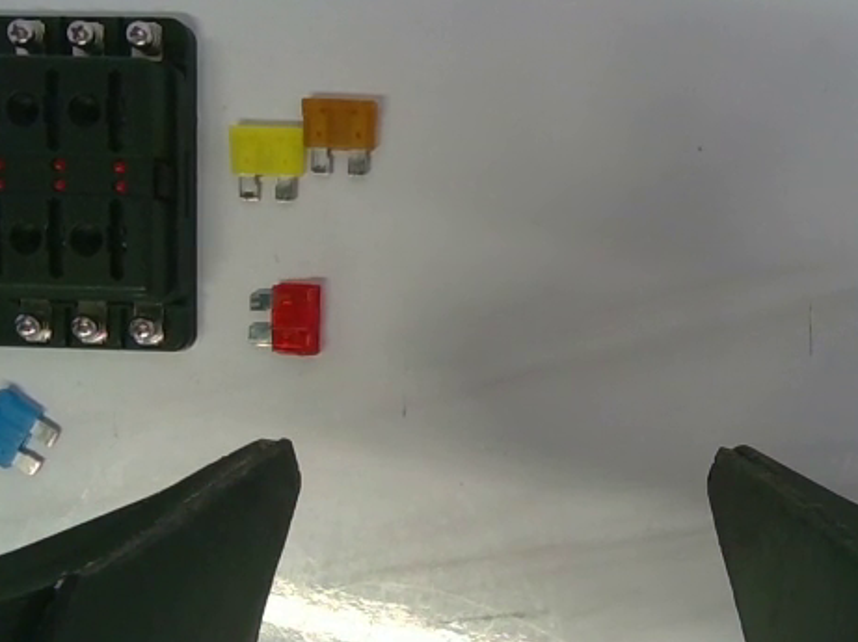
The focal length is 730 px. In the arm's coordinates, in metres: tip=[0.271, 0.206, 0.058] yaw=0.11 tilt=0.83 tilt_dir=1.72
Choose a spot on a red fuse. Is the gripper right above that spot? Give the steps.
Red fuse: pixel (294, 302)
Going straight down, the gripper lands at: (504, 430)
Error right in the picture ~ -0.054 m
Error up in the picture ~ 0.034 m
Picture right, in the arm's axes = (cos(yaw), sin(yaw)) = (cos(0.11), sin(0.11)) = (0.994, 0.110)
Picture up, in the arm's axes = (-sin(yaw), cos(yaw)) = (-0.110, 0.994)
Move = error right * picture right + error up * picture up = -0.054 * (0.994, 0.110) + 0.034 * (-0.110, 0.994) = (-0.057, 0.028) m
Goal = tip + move = (0.271, 0.206) + (-0.057, 0.028) = (0.214, 0.234) m
Distance to move = sqrt((-0.057)**2 + 0.028**2) = 0.064 m
Lined up (within 0.02 m)? 0.064 >= 0.02, so no
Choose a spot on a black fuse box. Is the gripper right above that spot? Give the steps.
Black fuse box: pixel (58, 170)
Going straight down, the gripper lands at: (504, 430)
Error right in the picture ~ -0.105 m
Error up in the picture ~ 0.065 m
Picture right, in the arm's axes = (cos(yaw), sin(yaw)) = (cos(0.11), sin(0.11)) = (0.994, 0.110)
Picture up, in the arm's axes = (-sin(yaw), cos(yaw)) = (-0.110, 0.994)
Move = error right * picture right + error up * picture up = -0.105 * (0.994, 0.110) + 0.065 * (-0.110, 0.994) = (-0.112, 0.053) m
Goal = tip + move = (0.271, 0.206) + (-0.112, 0.053) = (0.159, 0.259) m
Distance to move = sqrt((-0.112)**2 + 0.053**2) = 0.124 m
Lined up (within 0.02 m)? 0.124 >= 0.02, so no
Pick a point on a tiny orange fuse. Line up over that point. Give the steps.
Tiny orange fuse: pixel (339, 123)
Going straight down, the gripper lands at: (504, 430)
Error right in the picture ~ -0.042 m
Error up in the picture ~ 0.079 m
Picture right, in the arm's axes = (cos(yaw), sin(yaw)) = (cos(0.11), sin(0.11)) = (0.994, 0.110)
Picture up, in the arm's axes = (-sin(yaw), cos(yaw)) = (-0.110, 0.994)
Move = error right * picture right + error up * picture up = -0.042 * (0.994, 0.110) + 0.079 * (-0.110, 0.994) = (-0.050, 0.074) m
Goal = tip + move = (0.271, 0.206) + (-0.050, 0.074) = (0.221, 0.280) m
Distance to move = sqrt((-0.050)**2 + 0.074**2) = 0.089 m
Lined up already (within 0.02 m)? 0.089 >= 0.02, so no
